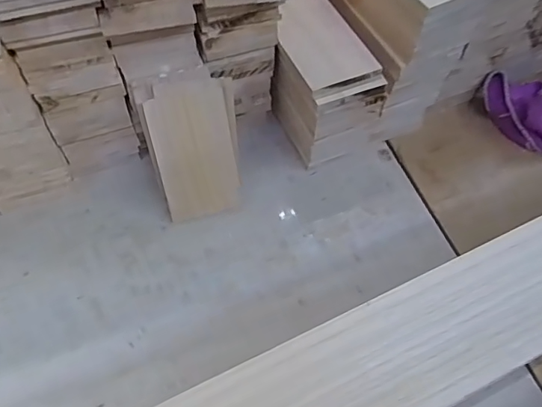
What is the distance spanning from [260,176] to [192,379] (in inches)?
8.39

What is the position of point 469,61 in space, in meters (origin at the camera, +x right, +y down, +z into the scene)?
(0.210, -0.150, 0.515)

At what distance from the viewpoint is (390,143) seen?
22.07 inches

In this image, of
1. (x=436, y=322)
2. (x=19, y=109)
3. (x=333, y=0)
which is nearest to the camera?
(x=436, y=322)

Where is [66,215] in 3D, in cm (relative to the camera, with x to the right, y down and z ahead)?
(-20.9, 1.3, 49.5)

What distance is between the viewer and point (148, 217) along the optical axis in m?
0.501

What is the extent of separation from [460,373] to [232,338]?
8.15 inches

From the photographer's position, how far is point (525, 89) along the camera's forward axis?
570 mm

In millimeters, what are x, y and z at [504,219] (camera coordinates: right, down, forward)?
(245, 17, 509)

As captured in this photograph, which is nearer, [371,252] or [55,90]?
[55,90]

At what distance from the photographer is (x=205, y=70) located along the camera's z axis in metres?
0.466

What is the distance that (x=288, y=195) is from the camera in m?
0.511

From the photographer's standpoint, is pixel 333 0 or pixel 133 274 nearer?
pixel 133 274

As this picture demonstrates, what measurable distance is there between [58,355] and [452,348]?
0.328m

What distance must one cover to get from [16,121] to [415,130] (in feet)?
1.338

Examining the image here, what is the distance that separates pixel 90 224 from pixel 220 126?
0.166m

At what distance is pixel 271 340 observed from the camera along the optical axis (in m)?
0.437

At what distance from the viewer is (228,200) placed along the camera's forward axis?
1.625 feet

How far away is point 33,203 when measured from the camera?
0.502 m

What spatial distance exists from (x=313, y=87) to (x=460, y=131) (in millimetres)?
209

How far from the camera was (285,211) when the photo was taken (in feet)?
1.646

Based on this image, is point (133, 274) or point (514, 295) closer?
point (514, 295)

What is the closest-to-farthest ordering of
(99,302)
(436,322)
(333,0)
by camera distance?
1. (436,322)
2. (99,302)
3. (333,0)
